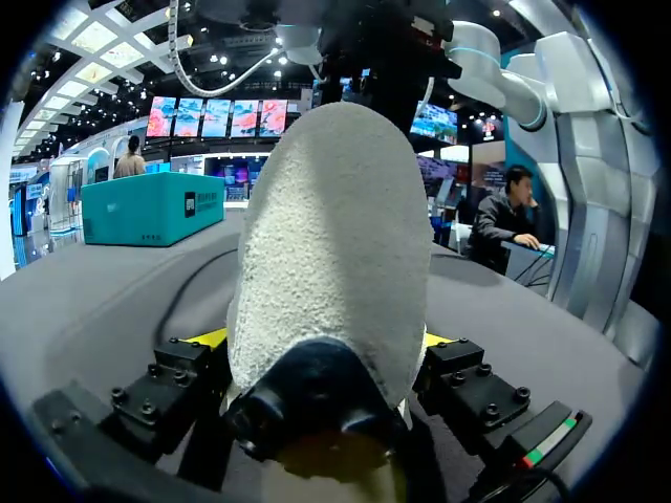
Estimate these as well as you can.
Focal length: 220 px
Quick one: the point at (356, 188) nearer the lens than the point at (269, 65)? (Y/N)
Y
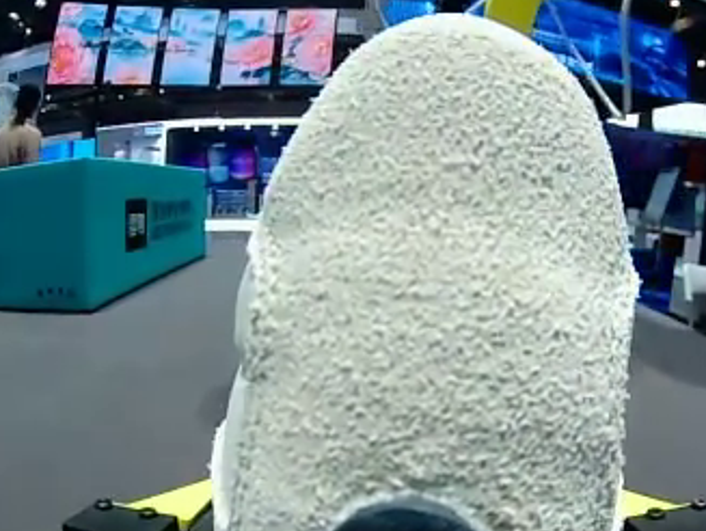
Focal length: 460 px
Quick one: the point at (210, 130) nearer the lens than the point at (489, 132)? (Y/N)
N
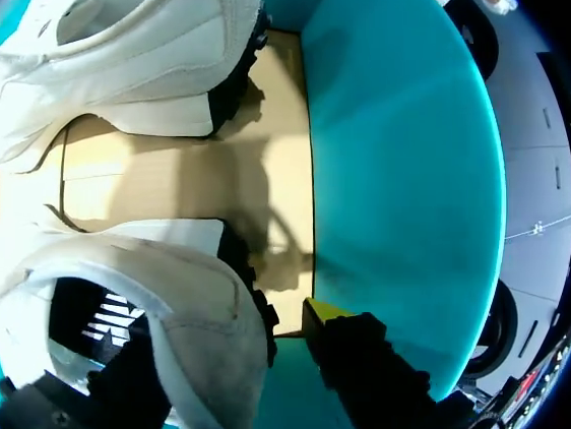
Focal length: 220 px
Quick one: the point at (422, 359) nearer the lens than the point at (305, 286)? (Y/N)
Y
